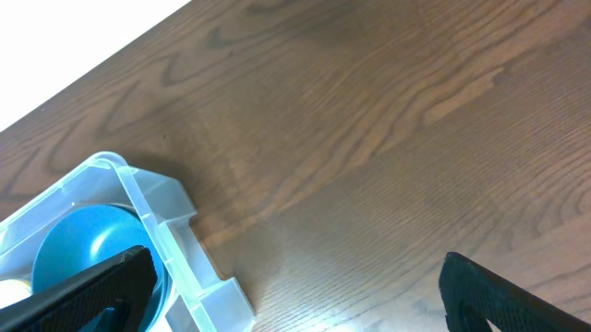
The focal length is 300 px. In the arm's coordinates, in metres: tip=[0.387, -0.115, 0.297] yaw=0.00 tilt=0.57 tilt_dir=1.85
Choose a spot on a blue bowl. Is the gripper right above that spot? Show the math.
Blue bowl: at (102, 230)
Spot straight below the gripper: (334, 218)
Gap right in the image: about -0.301 m
Gap up in the image: about -0.018 m
Image right, in the arm's axes = (cos(yaw), sin(yaw)) = (cos(0.00), sin(0.00)) = (1.000, 0.000)
Image up, in the arm's axes = (-sin(yaw), cos(yaw)) = (0.000, 1.000)
Move = gap right * image right + gap up * image up = -0.301 * (1.000, 0.000) + (-0.018) * (0.000, 1.000) = (-0.301, -0.018) m
Goal = tip + move = (0.387, -0.115) + (-0.301, -0.018) = (0.086, -0.133) m
Distance to move = sqrt((-0.301)^2 + (-0.018)^2) = 0.302 m
Lined up (within 0.02 m)? 0.302 >= 0.02, so no
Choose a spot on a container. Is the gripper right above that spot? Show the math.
Container: at (103, 183)
Spot straight below the gripper: (334, 218)
Gap right in the image: about -0.266 m
Gap up in the image: about 0.042 m
Image right, in the arm's axes = (cos(yaw), sin(yaw)) = (cos(0.00), sin(0.00)) = (1.000, 0.000)
Image up, in the arm's axes = (-sin(yaw), cos(yaw)) = (0.000, 1.000)
Move = gap right * image right + gap up * image up = -0.266 * (1.000, 0.000) + 0.042 * (0.000, 1.000) = (-0.266, 0.042) m
Goal = tip + move = (0.387, -0.115) + (-0.266, 0.042) = (0.121, -0.073) m
Distance to move = sqrt((-0.266)^2 + 0.042^2) = 0.269 m
Lined up (within 0.02 m)? 0.269 >= 0.02, so no
